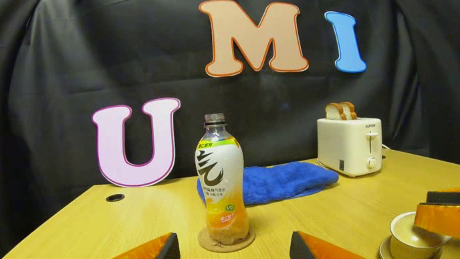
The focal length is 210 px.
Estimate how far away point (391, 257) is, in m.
0.16
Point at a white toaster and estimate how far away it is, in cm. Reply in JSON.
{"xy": [348, 136], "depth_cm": 46.2}
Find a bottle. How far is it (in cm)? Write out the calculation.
Pixel: (217, 152)
Opposite edges: (200, 181), (242, 176)
Apparent size = sqrt((242 - 200)^2 + (181 - 176)^2) = 42 px
Physical size ≈ 5.1 cm
Distance from the camera = focal length * physical size / apparent size = 210 * 5.1 / 42 = 25.5 cm
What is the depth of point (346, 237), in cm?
24.2
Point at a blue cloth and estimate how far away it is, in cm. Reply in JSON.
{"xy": [291, 180], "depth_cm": 45.5}
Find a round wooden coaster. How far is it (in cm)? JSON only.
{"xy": [208, 243], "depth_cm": 26.9}
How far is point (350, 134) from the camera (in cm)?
45.6
